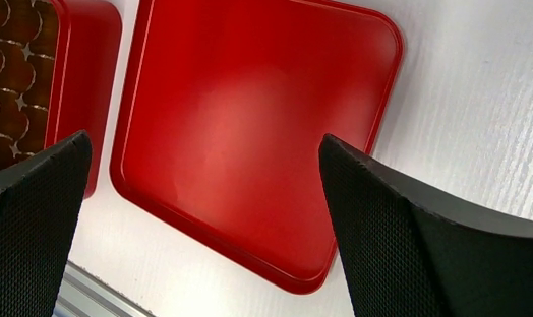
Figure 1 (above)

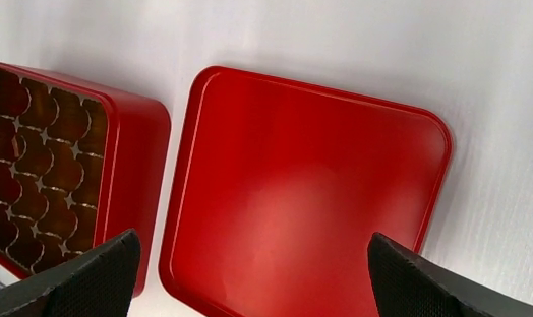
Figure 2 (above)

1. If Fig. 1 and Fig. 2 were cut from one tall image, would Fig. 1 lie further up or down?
down
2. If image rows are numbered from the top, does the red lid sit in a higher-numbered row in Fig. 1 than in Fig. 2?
no
